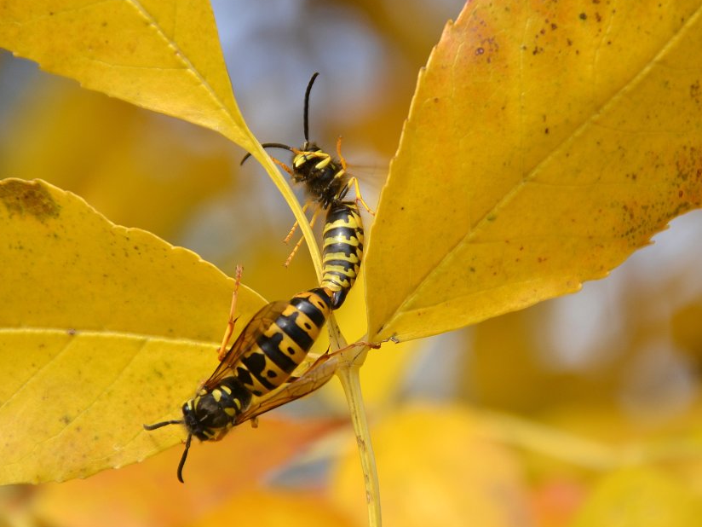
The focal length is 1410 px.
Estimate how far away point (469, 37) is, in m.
0.106
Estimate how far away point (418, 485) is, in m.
0.170
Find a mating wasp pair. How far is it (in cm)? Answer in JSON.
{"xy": [284, 321], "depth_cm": 11.3}
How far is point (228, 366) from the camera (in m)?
0.115
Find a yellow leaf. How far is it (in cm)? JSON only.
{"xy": [39, 338], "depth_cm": 11.1}
